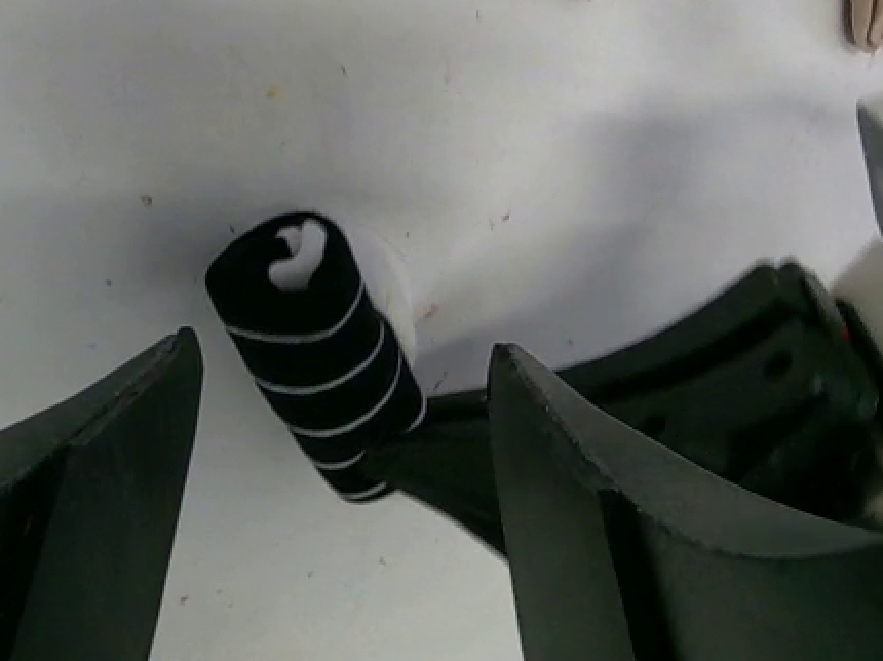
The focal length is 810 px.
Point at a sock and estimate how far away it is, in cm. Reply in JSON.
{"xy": [325, 360], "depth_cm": 20.4}
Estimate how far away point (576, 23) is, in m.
0.27
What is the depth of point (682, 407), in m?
0.20
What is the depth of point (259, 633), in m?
0.27
